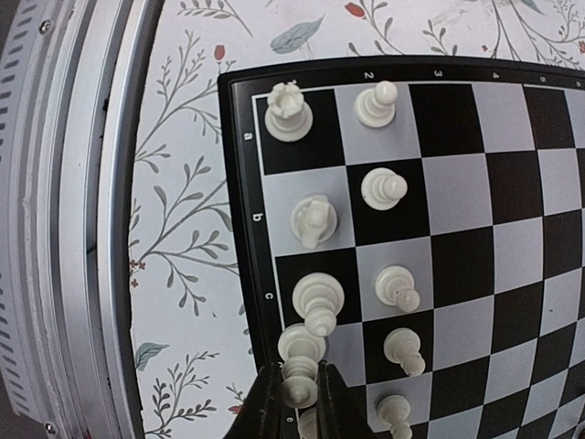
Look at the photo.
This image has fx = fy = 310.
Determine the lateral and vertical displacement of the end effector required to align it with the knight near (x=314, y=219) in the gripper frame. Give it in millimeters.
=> It's 6mm right and 40mm up in the gripper's frame.
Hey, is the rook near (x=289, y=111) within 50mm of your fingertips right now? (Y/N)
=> N
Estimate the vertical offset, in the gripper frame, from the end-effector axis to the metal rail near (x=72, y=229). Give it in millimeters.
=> It's 22mm up.
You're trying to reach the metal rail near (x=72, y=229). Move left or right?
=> Left, that's it.
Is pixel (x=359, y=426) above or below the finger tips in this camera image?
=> In the camera image, pixel (x=359, y=426) is below the finger tips.
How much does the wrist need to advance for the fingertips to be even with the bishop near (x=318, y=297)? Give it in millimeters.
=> Roughly 24mm.
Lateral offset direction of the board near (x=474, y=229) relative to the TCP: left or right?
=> Going by the photo, right.
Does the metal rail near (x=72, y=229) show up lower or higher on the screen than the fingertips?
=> In the photo, the metal rail near (x=72, y=229) appears higher than the fingertips.
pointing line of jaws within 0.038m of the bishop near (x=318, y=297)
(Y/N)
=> Y
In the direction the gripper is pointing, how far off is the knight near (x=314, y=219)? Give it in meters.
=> 0.036m ahead.
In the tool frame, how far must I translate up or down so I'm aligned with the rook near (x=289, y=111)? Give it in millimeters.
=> The up/down offset of the rook near (x=289, y=111) from the tool axis, in the gripper's own frame, is 77mm up.
